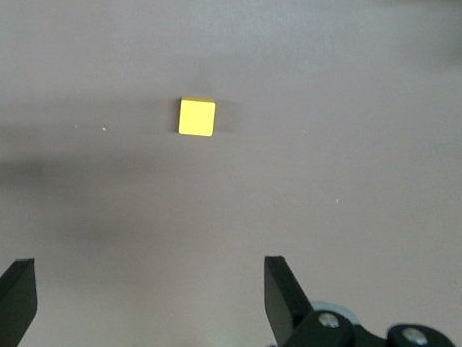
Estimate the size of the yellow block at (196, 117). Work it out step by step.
Actual size ≈ 5.3 cm
Edge pixels: (195, 134), (198, 98)
Size in the image = sqrt((198 - 195)^2 + (134 - 98)^2) = 36 px
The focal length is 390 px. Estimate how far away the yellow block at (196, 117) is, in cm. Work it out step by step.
Depth = focal length * actual size / size in the image = 390 * 5.3 / 36 = 57.4 cm
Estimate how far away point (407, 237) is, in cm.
63.2
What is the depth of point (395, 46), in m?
0.574
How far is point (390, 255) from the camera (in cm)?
64.0
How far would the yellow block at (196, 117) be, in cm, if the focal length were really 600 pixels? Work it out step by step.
Depth = focal length * actual size / size in the image = 600 * 5.3 / 36 = 88.3 cm
